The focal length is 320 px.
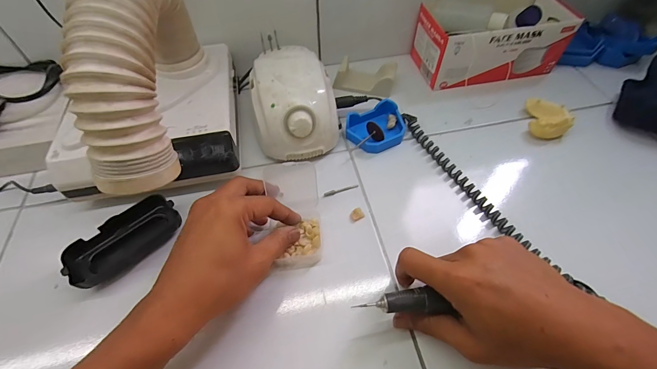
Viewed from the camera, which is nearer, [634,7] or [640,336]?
[640,336]

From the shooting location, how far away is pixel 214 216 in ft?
0.844

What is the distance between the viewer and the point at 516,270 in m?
0.242

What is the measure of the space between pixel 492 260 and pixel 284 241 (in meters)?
0.183

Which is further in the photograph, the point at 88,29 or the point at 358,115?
the point at 358,115

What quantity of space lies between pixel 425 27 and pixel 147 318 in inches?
19.34

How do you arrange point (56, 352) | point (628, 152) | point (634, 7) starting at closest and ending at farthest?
1. point (56, 352)
2. point (628, 152)
3. point (634, 7)

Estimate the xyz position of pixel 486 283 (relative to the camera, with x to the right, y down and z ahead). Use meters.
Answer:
(0.116, 0.073, 0.233)

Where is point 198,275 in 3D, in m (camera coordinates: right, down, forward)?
(-0.096, 0.067, 0.235)

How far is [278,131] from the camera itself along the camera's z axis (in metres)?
0.376

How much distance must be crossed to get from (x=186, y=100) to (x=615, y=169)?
607 millimetres

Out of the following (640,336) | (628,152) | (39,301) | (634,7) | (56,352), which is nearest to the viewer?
(640,336)

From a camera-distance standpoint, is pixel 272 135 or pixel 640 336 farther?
pixel 272 135

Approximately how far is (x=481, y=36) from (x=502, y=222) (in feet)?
0.830

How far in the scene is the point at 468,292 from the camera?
0.233m

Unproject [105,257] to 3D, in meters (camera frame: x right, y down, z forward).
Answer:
(-0.240, 0.079, 0.340)

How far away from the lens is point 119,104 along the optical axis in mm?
221

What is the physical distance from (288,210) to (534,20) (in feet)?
1.384

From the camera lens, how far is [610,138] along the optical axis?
0.457 meters

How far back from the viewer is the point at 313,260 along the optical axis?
32.7 cm

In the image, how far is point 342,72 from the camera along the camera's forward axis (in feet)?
1.604

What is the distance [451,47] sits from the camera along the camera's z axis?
0.436 meters

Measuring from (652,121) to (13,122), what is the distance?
82.6 cm
